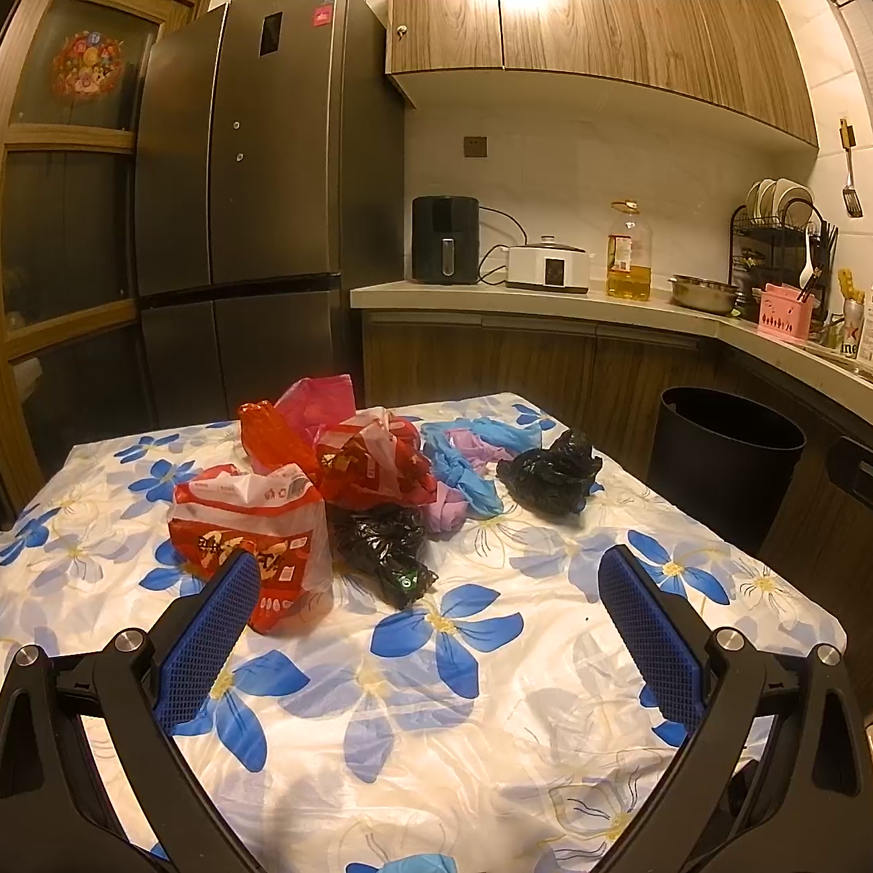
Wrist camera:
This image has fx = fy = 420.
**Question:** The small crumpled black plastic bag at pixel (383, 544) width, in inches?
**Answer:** 2.4 inches

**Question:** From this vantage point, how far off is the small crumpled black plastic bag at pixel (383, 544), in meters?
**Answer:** Estimated at 0.276 meters.

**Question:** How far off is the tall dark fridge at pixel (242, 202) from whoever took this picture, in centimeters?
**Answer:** Roughly 84.2 centimeters.

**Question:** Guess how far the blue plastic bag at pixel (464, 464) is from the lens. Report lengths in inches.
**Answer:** Estimated at 15.0 inches.

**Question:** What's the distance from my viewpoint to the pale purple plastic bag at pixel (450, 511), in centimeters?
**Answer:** About 33.7 centimeters.

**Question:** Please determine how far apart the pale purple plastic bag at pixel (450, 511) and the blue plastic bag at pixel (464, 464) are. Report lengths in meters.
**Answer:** 0.058 meters

